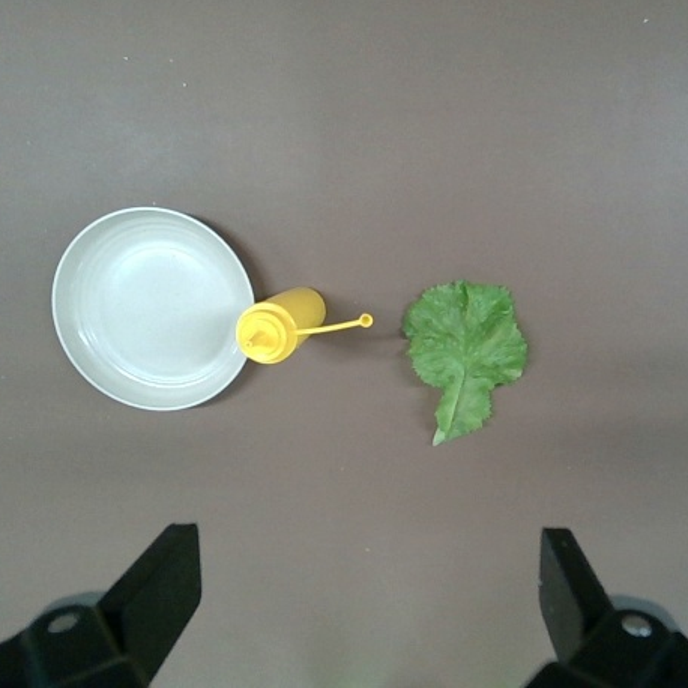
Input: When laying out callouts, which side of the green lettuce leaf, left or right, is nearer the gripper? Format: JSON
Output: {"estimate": "left"}
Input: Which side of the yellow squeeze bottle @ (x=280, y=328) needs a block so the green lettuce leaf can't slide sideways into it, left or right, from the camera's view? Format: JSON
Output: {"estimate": "right"}
